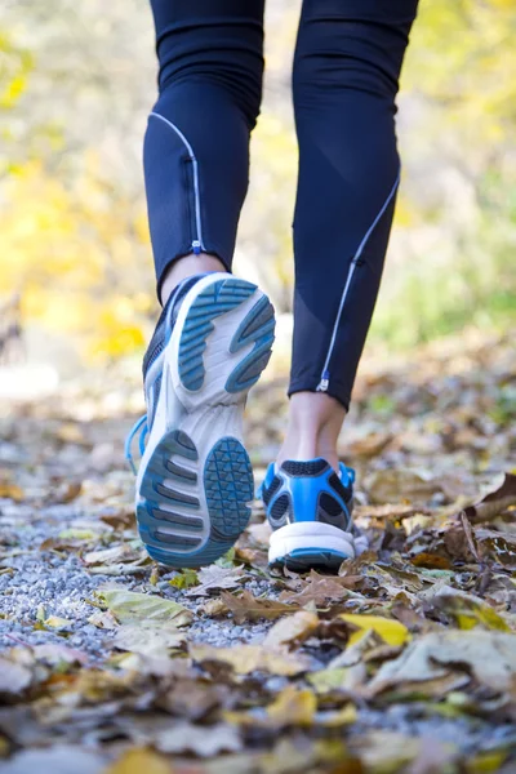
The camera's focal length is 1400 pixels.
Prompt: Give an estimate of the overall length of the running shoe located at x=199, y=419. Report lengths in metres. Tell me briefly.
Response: My estimate is 0.25 m.

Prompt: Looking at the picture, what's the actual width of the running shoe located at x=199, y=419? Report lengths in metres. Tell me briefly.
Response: Approximately 0.08 m.

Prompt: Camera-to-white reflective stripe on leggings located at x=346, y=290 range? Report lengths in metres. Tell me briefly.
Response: Its depth is about 1.33 m.

